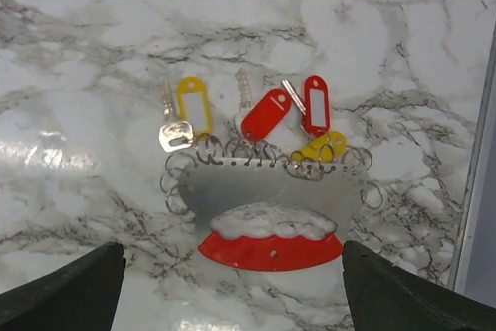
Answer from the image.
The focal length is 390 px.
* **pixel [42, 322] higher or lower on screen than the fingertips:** lower
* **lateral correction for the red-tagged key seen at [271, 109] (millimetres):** right 27
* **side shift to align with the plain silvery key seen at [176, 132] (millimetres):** left 46
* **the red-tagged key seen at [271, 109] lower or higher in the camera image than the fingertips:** higher
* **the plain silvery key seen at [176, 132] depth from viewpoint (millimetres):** 300
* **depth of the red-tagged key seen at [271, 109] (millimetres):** 310
